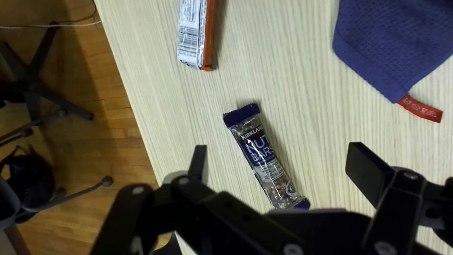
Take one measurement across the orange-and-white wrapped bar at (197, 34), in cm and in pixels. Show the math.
Actual size ~ 4.4 cm
Opposite edges: (178, 33), (215, 35)
Size in pixels = sqrt((215 - 178)**2 + (35 - 33)**2) = 37 px
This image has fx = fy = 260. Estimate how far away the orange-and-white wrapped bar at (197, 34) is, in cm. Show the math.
Depth = focal length * actual size / size in pixels = 260 * 4.4 / 37 = 30.9 cm
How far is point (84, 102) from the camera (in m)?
1.463
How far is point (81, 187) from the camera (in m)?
1.756
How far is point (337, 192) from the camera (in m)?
0.321
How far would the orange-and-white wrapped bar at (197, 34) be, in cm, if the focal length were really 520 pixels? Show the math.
Depth = focal length * actual size / size in pixels = 520 * 4.4 / 37 = 61.8 cm
